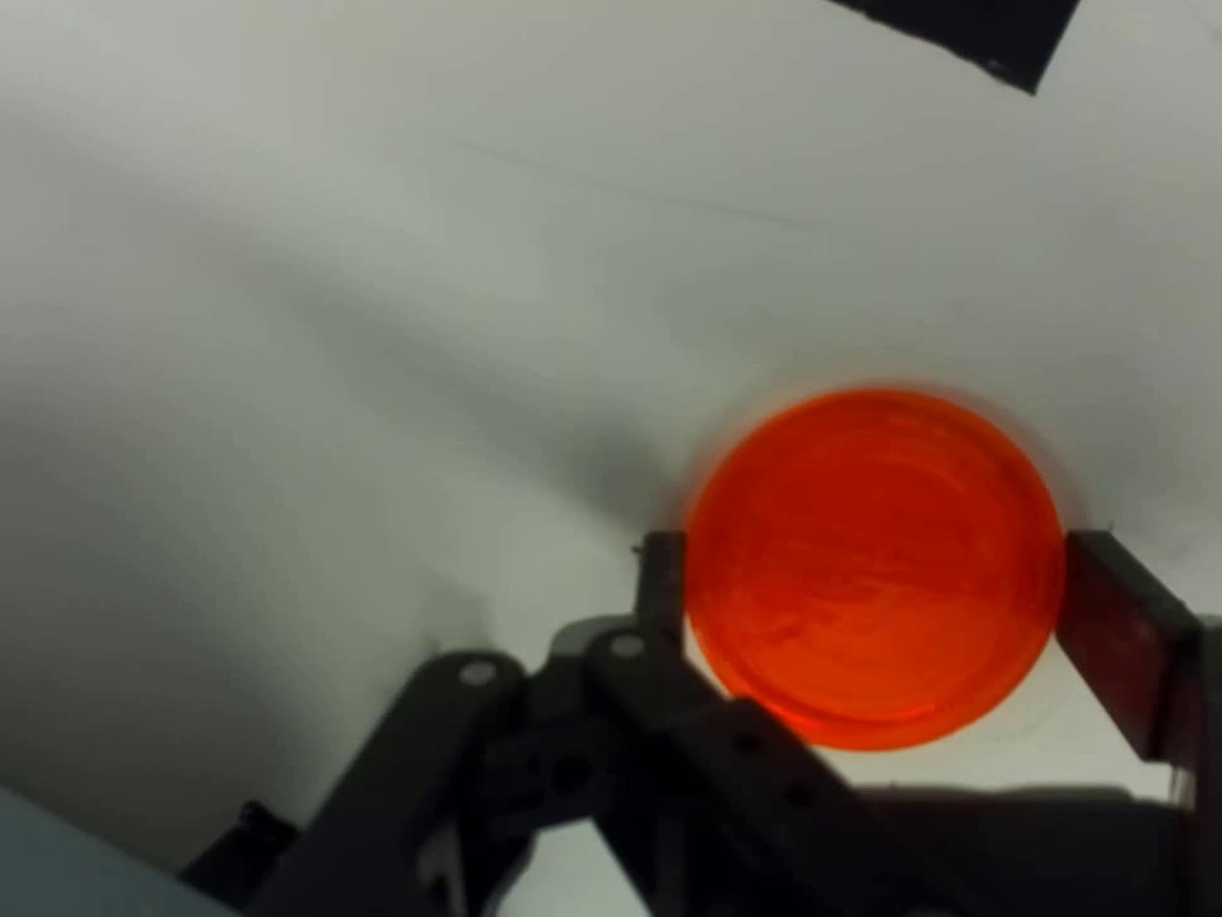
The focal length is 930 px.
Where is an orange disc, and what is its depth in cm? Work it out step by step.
Pixel: (875, 510)
Edge pixels: (875, 387), (875, 752)
Span in pixels = 752 - 387 = 365 px
True span ≈ 6.3 cm
Depth = focal length × true span / span in pixels = 930 × 6.3 / 365 = 16.1 cm
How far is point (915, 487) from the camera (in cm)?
15.9
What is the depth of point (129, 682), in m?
0.183
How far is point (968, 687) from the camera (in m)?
0.162
